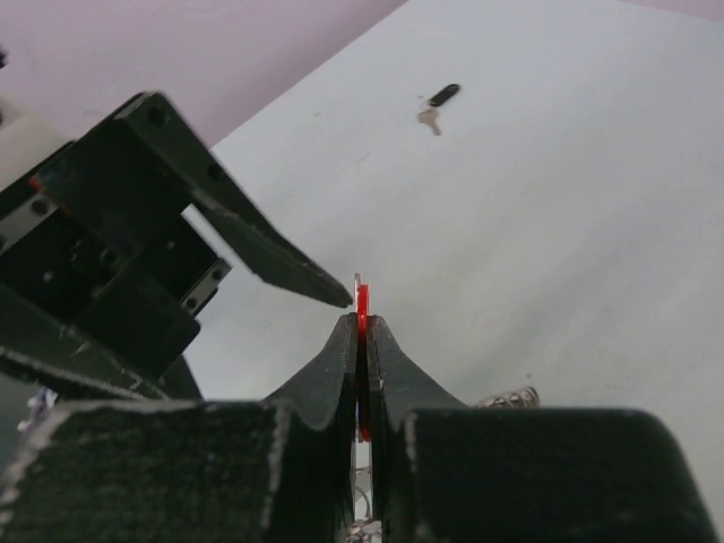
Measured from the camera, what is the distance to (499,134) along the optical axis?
0.513 m

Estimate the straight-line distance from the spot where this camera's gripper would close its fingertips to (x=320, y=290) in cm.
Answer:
5.0

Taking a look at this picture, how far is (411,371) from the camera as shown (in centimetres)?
9.4

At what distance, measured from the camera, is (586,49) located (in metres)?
0.540

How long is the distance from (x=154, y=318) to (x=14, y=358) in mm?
61

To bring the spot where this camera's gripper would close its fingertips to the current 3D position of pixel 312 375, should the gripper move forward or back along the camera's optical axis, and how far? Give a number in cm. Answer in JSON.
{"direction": "back", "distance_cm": 5.7}

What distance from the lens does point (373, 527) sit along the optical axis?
13.14 inches

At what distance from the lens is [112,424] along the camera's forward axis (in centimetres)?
3.3

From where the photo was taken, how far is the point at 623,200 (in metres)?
0.415

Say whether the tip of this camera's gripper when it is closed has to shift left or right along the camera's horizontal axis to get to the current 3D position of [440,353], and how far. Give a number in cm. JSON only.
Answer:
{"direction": "right", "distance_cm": 6.7}

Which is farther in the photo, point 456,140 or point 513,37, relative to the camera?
point 513,37

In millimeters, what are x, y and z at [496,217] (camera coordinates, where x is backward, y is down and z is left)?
(-452, -58, -132)

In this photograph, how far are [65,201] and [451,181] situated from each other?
39.5 centimetres

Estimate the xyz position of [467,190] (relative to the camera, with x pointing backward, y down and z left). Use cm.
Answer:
(-48.4, -9.2, -11.0)

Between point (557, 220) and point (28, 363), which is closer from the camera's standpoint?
point (28, 363)

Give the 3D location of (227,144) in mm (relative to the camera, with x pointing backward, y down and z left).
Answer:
(-686, -202, 216)

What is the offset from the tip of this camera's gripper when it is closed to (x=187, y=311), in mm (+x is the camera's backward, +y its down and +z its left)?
(-71, 2, 89)

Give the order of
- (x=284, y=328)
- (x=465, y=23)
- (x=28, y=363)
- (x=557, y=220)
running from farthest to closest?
(x=465, y=23) > (x=284, y=328) > (x=557, y=220) > (x=28, y=363)

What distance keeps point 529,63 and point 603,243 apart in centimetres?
29.0

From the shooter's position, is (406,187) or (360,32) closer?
(406,187)

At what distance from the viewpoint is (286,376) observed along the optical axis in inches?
17.08

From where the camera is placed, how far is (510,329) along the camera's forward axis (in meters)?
0.386

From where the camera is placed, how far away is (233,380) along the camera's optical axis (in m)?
0.451

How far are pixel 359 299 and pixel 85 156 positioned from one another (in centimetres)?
13.0

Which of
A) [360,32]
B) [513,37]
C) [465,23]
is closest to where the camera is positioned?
[513,37]

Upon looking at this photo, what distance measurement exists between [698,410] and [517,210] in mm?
227

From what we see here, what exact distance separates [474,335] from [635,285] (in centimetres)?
14.0
